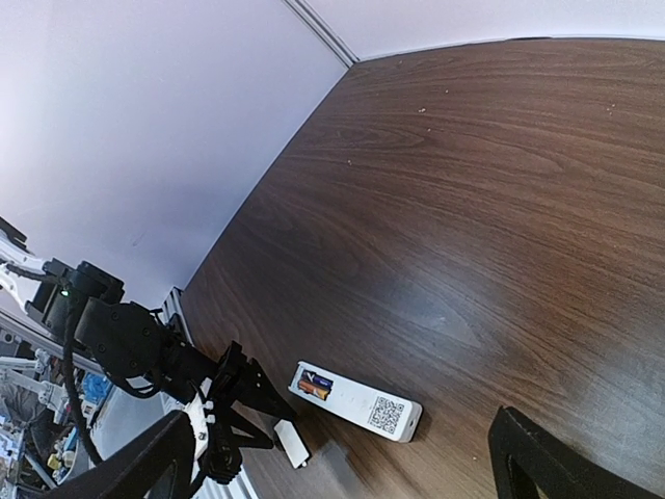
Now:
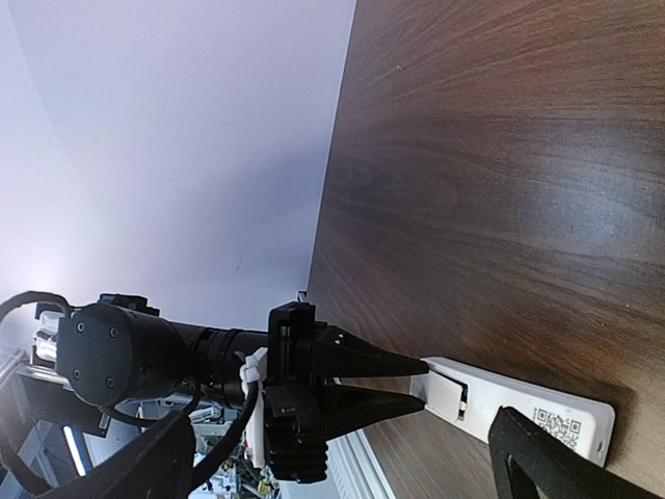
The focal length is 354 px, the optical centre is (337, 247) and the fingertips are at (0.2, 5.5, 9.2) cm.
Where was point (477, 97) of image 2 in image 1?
[397, 217]
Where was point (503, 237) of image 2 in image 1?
[379, 304]
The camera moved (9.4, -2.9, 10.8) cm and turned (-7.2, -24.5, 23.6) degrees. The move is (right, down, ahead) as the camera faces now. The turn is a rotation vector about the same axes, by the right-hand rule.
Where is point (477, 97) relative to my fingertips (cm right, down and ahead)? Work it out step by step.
In image 1: (397, 217)
Lens distortion: too large to triangulate
Estimated depth ≈ 23.3 cm
Right of the camera ≈ 10.4 cm
Down from the camera ≈ -11.2 cm
From the fingertips = (right, down, depth) - fingertips = (10.4, -11.2, 23.3) - (0.2, 5.5, 9.2) = (10.2, -16.7, 14.1) cm
Between the fingers? no
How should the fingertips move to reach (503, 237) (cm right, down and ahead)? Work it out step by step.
In image 1: (379, 304)
Lens distortion: too large to triangulate
Estimated depth ≈ 20.2 cm
Right of the camera ≈ 10.3 cm
Down from the camera ≈ -0.6 cm
From the fingertips = (right, down, depth) - fingertips = (10.3, -0.6, 20.2) - (0.2, 5.5, 9.2) = (10.1, -6.1, 11.0) cm
Between the fingers? no
